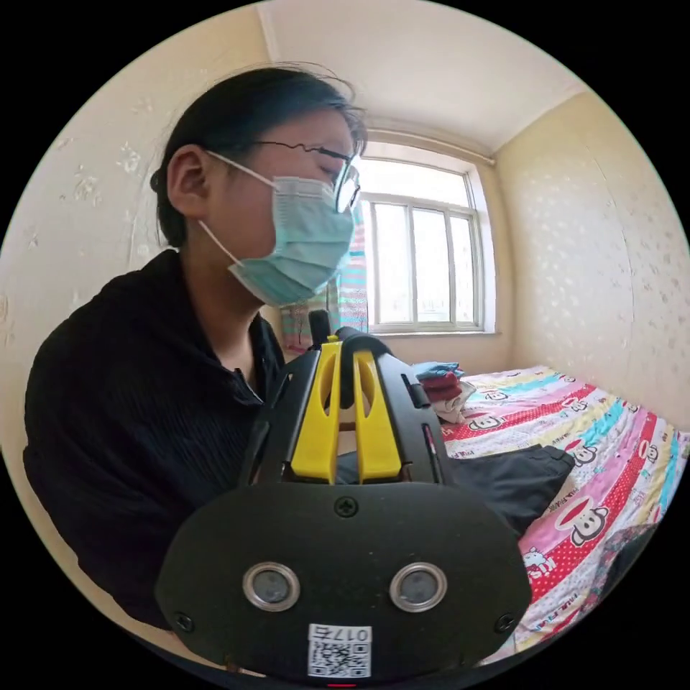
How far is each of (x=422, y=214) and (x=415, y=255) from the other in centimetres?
49.2

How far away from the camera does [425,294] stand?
198.4 cm

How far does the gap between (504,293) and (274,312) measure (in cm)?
243.3

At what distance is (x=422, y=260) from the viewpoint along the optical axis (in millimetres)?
1892

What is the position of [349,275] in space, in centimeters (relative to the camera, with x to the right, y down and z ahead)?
(3.6, -60.6, 155.1)

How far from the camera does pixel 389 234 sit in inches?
70.82

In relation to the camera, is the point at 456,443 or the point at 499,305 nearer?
the point at 456,443

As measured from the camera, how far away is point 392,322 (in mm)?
1979

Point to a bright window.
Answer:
(424, 262)

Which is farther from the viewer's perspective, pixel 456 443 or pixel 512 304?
pixel 512 304

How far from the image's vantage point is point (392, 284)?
1.937m

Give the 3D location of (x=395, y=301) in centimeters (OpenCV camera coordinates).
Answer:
(51.6, -50.6, 198.1)

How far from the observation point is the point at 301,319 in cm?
161.5

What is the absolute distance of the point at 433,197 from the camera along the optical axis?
5.593ft

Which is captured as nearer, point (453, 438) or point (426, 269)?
point (453, 438)

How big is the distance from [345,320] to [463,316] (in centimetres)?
147.8

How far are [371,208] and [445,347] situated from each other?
1581 millimetres

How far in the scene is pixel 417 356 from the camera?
187.1cm

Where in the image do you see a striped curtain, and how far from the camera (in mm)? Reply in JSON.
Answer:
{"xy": [351, 280], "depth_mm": 1565}
